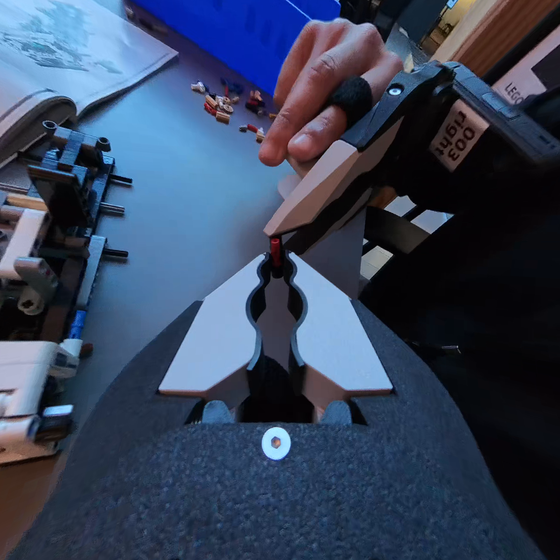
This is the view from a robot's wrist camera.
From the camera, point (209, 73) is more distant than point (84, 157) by 5.8in.
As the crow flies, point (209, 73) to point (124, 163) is 8.8in.
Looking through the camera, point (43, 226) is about 4.8in away.
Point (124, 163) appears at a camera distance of 8.2in.
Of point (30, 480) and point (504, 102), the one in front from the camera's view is point (30, 480).
